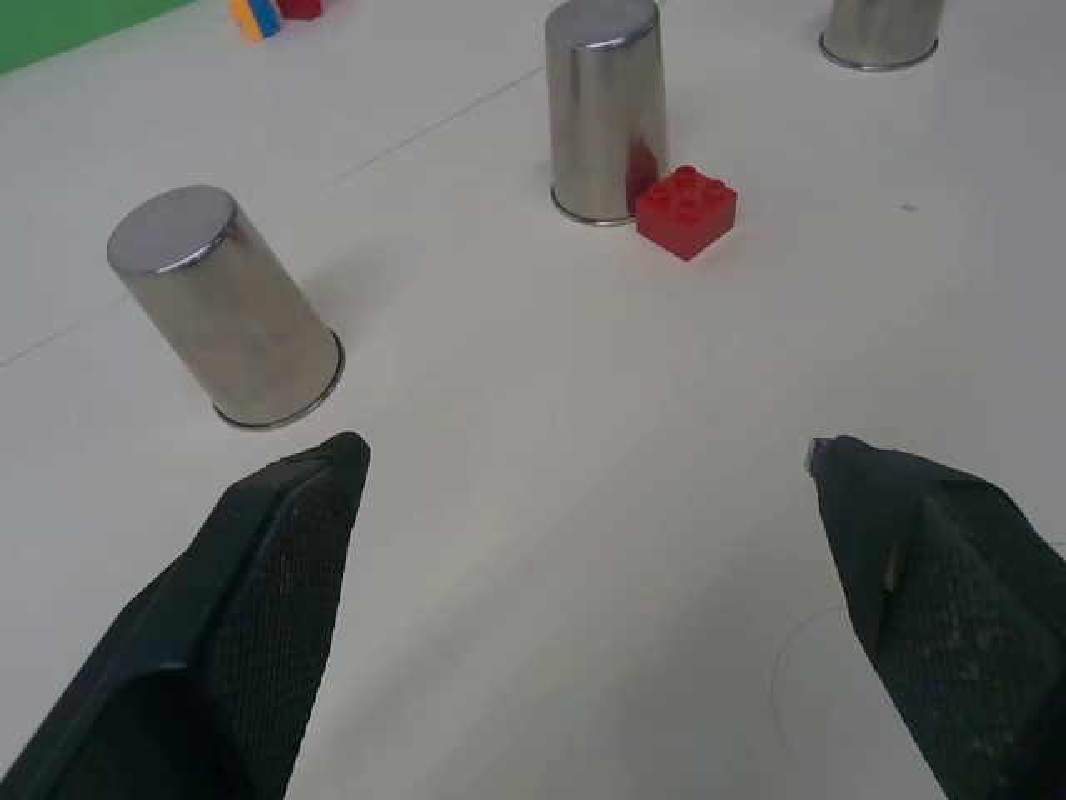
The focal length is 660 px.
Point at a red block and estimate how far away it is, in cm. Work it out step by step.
Location: (687, 212)
Edges: (649, 189), (723, 233)
Apparent size = √((723 − 649)² + (233 − 189)²) = 86 px
True size ≈ 3.8 cm
Depth = focal length × true size ÷ apparent size = 660 × 3.8 ÷ 86 = 29.2 cm
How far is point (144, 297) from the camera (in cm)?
22.9
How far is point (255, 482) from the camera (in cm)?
7.7
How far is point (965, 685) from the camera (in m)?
0.066
